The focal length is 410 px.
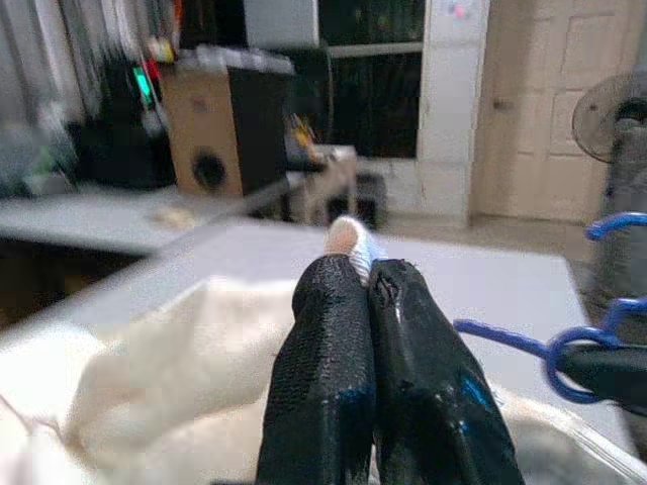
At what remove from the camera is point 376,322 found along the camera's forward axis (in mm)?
73

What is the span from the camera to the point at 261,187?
112.4 centimetres

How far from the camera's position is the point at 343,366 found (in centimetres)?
6.0

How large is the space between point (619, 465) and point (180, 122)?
3.438ft

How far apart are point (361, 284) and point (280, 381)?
0.029m

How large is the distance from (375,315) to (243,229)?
838 millimetres

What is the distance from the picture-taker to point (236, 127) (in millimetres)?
991

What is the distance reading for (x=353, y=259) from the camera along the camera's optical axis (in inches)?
3.73

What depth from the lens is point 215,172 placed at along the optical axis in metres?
1.047

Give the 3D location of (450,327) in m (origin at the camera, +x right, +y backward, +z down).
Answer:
(0.021, -0.071, 0.014)

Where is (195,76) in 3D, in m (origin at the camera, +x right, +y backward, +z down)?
(-0.313, -0.970, -0.407)

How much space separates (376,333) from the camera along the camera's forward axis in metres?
0.071

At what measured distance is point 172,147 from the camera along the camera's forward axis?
1.065m

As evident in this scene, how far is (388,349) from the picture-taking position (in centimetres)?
6.5

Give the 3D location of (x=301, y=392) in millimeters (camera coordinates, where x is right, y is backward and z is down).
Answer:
(-4, -59, 21)
